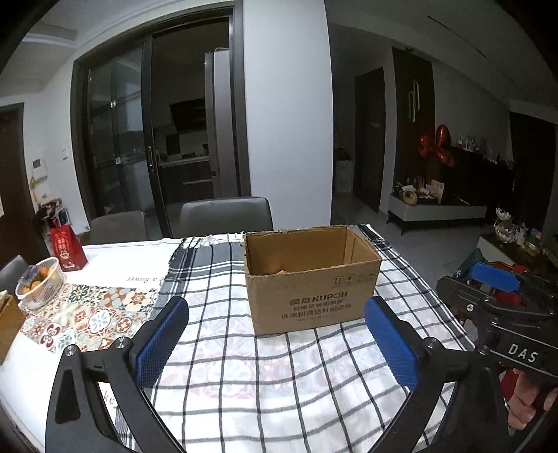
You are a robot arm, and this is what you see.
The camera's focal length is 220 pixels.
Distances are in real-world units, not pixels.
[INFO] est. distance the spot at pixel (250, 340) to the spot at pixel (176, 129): 3.79 m
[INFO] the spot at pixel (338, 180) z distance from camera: 3.50 m
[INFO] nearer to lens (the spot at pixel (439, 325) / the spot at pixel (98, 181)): The spot at pixel (439, 325)
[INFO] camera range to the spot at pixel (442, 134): 1.91 m
